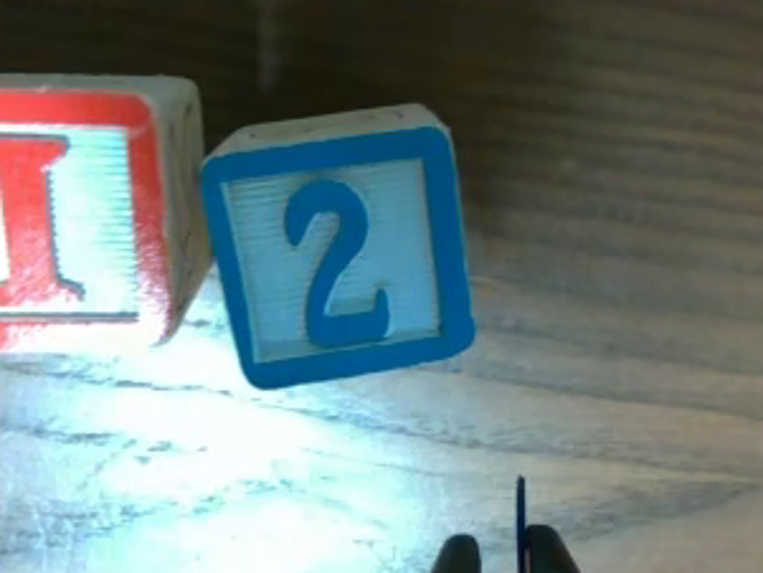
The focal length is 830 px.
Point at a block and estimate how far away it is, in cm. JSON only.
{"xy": [330, 188], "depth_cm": 9.7}
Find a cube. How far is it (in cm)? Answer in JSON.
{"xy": [31, 166], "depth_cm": 9.1}
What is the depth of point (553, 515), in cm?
15.2
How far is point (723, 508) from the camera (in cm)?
15.7
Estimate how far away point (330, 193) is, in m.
0.097
